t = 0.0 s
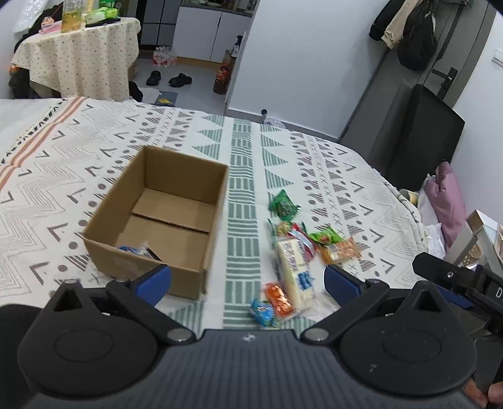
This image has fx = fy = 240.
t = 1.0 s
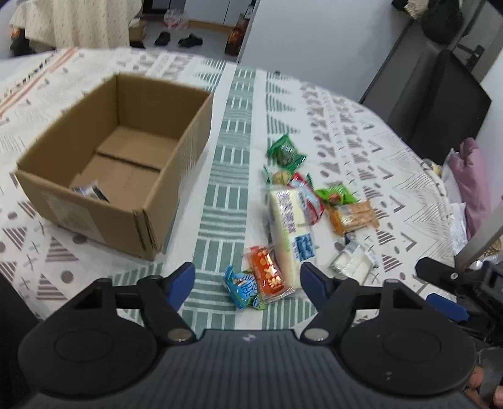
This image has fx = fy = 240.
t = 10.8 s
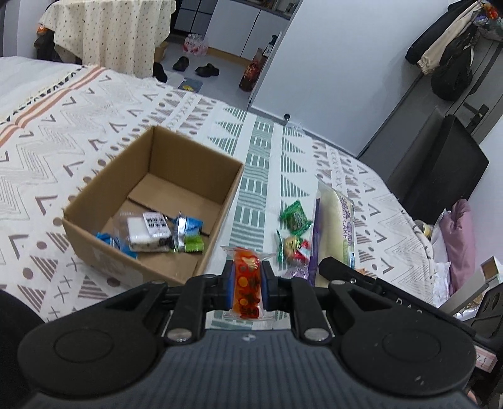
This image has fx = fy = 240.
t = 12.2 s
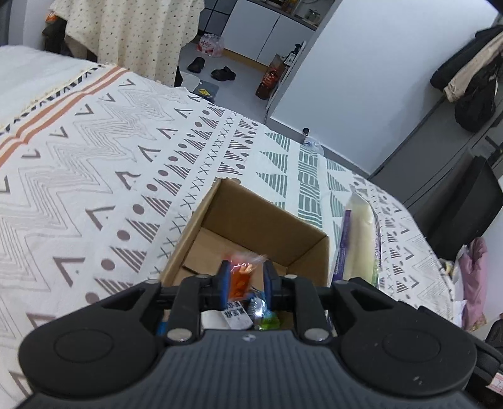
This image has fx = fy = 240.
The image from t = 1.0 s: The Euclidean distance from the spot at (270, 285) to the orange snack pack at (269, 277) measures 8 millimetres.
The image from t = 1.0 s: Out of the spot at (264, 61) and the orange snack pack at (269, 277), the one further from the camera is the spot at (264, 61).
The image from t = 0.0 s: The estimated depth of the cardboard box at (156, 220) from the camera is 373 millimetres.
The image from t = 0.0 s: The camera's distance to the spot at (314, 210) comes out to 508 millimetres.
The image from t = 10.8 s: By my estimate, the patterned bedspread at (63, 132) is 362 millimetres from the camera.
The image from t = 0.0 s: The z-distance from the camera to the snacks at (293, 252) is 354 millimetres.
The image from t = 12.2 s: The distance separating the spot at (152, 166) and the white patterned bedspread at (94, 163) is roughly 102 millimetres.
